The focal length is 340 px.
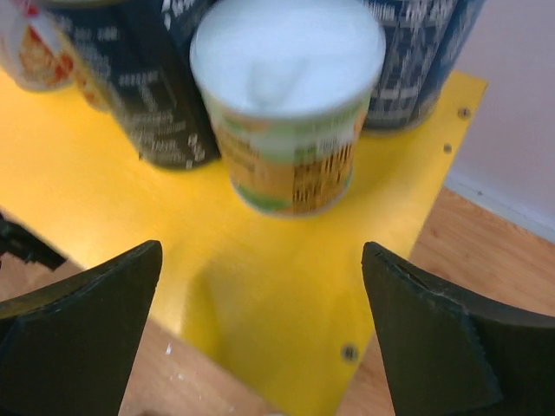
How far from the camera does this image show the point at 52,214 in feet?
0.650

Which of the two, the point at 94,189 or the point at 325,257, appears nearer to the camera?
the point at 325,257

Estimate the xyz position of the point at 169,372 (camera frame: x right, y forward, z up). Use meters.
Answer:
(-0.149, 0.472, -0.235)

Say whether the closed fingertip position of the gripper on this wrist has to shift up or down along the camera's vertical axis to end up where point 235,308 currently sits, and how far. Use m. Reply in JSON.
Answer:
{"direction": "down", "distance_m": 0.031}

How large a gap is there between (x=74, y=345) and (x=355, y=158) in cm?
16.7

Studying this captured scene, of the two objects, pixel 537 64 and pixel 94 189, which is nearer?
pixel 94 189

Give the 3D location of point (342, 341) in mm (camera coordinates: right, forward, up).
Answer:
(31, 156, -63)

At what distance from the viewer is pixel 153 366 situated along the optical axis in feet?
1.563

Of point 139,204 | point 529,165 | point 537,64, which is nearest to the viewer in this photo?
point 139,204

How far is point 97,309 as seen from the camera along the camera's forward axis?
9.8cm

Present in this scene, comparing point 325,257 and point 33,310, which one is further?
point 325,257

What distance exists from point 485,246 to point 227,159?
0.514m

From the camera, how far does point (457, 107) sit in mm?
217

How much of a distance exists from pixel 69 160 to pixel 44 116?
0.051 m

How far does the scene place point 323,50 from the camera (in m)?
0.124

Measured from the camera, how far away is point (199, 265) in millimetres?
178

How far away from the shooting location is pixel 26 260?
43.2 centimetres

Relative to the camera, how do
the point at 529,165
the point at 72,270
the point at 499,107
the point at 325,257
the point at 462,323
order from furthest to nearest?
the point at 72,270
the point at 529,165
the point at 499,107
the point at 325,257
the point at 462,323

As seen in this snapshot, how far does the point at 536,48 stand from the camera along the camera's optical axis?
0.377 meters

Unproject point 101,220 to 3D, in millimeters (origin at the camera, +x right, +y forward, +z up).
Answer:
(-100, 194, -9)

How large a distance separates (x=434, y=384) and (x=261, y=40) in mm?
125

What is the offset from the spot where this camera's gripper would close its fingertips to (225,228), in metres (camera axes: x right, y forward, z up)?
(-0.021, 0.038, 0.007)

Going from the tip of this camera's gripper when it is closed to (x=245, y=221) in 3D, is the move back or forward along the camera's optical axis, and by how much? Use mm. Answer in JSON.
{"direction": "forward", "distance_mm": 40}

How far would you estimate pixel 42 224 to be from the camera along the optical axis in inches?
7.68

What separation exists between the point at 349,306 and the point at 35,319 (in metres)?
0.129

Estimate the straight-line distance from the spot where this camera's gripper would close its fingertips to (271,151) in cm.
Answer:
4.4
